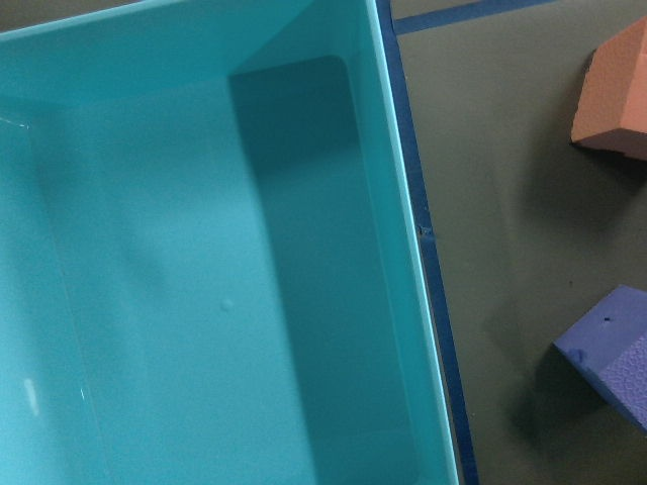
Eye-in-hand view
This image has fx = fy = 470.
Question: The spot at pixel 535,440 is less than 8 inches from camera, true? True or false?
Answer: false

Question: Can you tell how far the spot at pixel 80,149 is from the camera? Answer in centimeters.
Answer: approx. 32.0 centimeters

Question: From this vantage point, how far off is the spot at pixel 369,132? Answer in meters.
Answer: approx. 0.273 meters

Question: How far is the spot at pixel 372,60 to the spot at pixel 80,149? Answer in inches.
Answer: approx. 8.4 inches

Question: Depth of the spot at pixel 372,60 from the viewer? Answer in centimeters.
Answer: approx. 22.1 centimeters

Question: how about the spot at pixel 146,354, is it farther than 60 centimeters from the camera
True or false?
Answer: false

